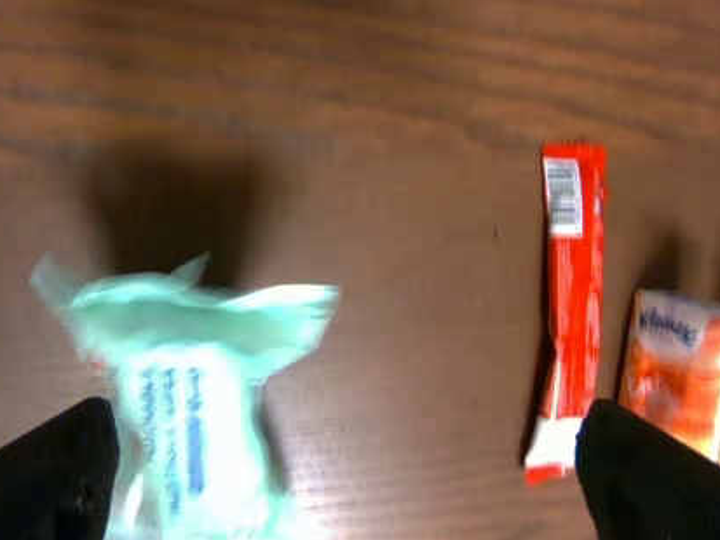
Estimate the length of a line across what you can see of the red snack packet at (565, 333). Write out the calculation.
Actual size ≈ 15.7 cm
Opposite edges: (558, 476), (576, 145)
Apparent size = √((576 − 558)² + (476 − 145)²) = 331 px
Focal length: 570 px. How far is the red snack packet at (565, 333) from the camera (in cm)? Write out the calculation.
Distance = focal length × actual size ÷ apparent size = 570 × 15.7 ÷ 331 = 27.0 cm
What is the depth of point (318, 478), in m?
0.24
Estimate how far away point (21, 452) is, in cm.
7.4
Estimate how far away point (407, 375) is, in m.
0.24
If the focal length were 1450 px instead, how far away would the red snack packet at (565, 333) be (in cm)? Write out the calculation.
Distance = focal length × actual size ÷ apparent size = 1450 × 15.7 ÷ 331 = 68.8 cm
